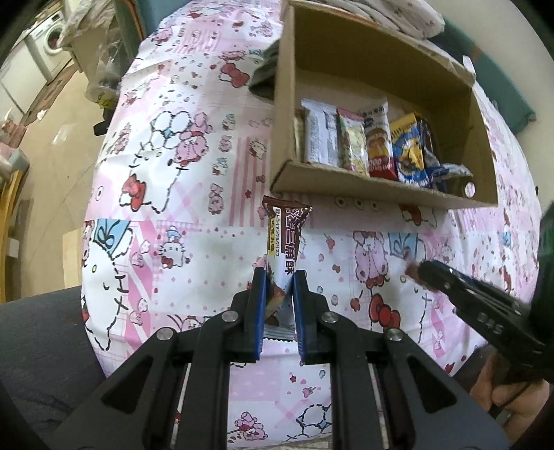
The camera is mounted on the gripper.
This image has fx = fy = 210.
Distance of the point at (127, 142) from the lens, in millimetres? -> 205 millimetres
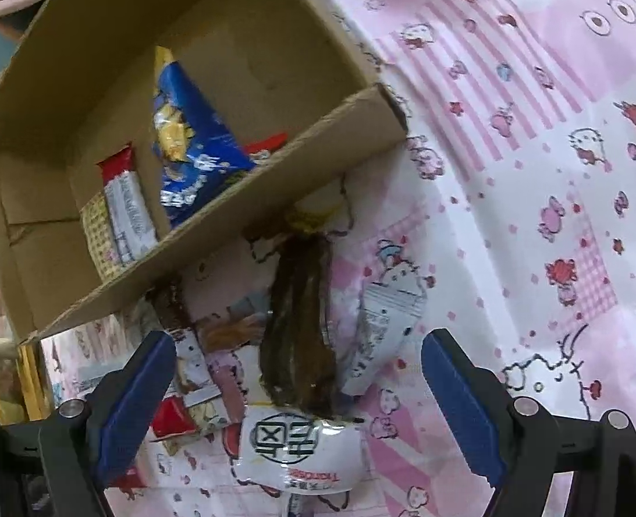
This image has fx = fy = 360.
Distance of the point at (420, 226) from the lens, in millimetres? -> 166 millimetres
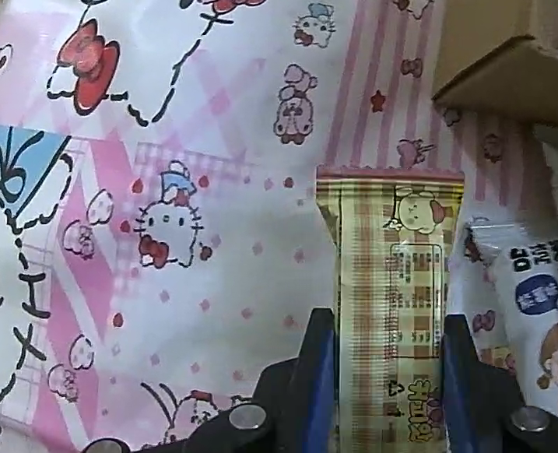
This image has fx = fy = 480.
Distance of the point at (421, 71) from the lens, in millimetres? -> 178 millimetres
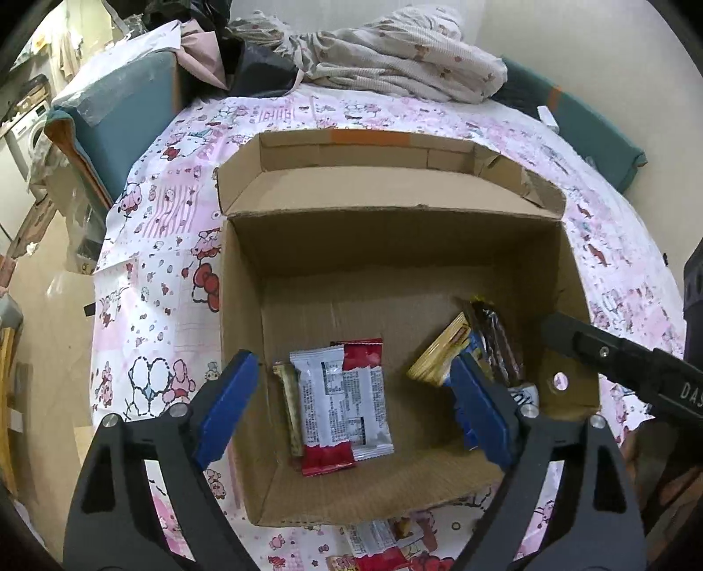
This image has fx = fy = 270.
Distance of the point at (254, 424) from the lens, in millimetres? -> 149 millimetres
